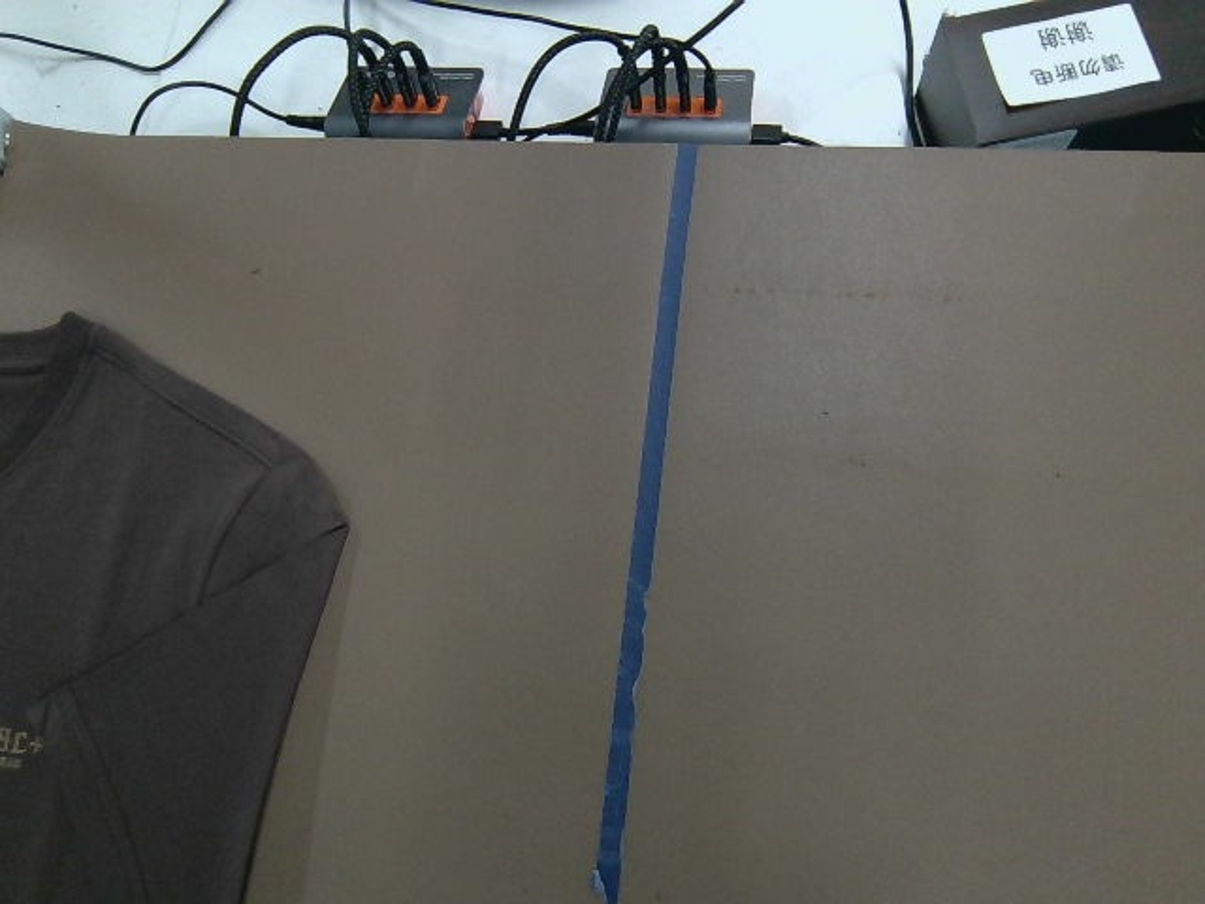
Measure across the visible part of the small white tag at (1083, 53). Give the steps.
Physical size: about 7.9 cm
Edge pixels: (994, 73), (1145, 41)
Size in the image = sqrt((1145 - 994)^2 + (73 - 41)^2) = 154 px
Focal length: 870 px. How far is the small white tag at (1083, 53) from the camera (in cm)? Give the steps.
Distance from the camera = focal length * physical size / size in the image = 870 * 7.9 / 154 = 44.6 cm
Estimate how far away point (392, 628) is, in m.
0.39
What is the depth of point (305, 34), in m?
0.52
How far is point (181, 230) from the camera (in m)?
0.46
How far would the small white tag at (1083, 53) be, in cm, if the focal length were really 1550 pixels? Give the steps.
Distance from the camera = focal length * physical size / size in the image = 1550 * 7.9 / 154 = 79.5 cm
